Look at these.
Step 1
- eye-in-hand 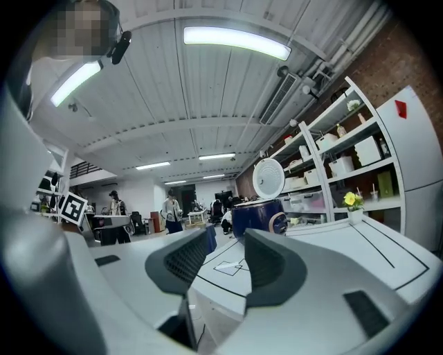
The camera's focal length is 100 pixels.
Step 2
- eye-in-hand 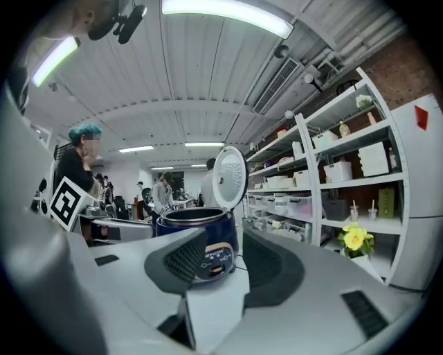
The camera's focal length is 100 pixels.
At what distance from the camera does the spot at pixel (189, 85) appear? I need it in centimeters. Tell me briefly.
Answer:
That's 141 cm.
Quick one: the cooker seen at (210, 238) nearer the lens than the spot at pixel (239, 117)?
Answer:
Yes.
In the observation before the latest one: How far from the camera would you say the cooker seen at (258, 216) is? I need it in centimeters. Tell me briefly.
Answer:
Roughly 42 cm.
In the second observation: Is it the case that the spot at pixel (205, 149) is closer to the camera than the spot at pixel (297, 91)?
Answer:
No.
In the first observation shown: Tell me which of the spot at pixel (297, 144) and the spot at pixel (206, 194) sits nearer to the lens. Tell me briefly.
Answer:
The nearer one is the spot at pixel (297, 144).
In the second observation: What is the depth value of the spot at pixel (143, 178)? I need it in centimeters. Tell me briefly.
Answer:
It's about 438 cm away.
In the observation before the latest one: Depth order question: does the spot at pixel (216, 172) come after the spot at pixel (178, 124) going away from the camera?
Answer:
Yes.
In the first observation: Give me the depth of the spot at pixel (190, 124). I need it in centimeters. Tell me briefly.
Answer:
Roughly 207 cm.
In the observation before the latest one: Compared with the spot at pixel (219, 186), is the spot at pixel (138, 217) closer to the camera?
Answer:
Yes.
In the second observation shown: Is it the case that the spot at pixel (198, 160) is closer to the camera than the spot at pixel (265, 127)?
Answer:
No.
